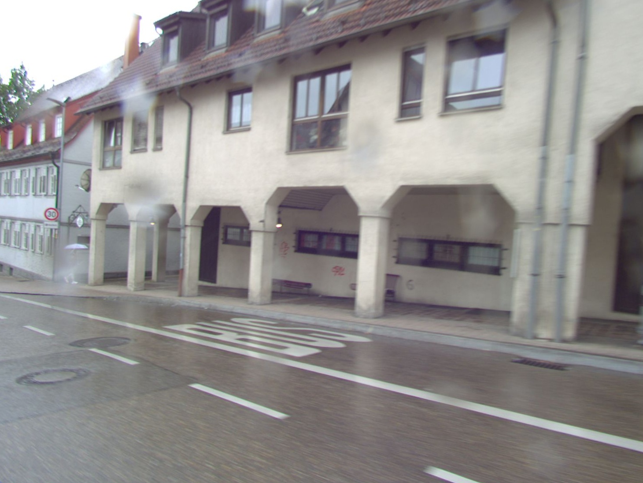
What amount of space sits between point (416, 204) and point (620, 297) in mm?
5172

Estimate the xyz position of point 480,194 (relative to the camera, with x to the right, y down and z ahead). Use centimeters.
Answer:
(403, -116, 1120)

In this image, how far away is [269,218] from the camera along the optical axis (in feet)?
39.3

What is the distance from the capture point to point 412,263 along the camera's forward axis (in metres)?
12.5

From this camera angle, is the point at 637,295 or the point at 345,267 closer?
the point at 637,295

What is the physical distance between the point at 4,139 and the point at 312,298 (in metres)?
27.6

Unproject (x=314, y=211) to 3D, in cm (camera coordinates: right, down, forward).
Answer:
(-25, -97, 1472)

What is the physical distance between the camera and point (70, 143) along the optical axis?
20546mm

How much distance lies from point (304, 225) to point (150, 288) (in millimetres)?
7478

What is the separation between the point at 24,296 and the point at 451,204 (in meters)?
15.9

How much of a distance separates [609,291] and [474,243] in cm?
308

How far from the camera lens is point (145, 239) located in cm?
1664

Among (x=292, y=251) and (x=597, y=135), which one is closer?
(x=597, y=135)

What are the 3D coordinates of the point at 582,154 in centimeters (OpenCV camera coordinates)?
(422, -137, 718)

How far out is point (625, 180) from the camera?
30.5 feet

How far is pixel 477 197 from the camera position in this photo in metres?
11.3

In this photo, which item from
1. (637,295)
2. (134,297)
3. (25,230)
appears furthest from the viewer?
(25,230)

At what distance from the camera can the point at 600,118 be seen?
7.04 meters

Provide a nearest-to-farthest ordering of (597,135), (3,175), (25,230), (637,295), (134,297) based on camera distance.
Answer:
(597,135) < (637,295) < (134,297) < (25,230) < (3,175)

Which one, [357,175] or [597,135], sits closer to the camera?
[597,135]

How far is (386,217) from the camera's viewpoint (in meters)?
9.68

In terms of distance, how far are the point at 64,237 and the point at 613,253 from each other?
2174 cm

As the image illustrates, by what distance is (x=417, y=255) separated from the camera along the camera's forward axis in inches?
492
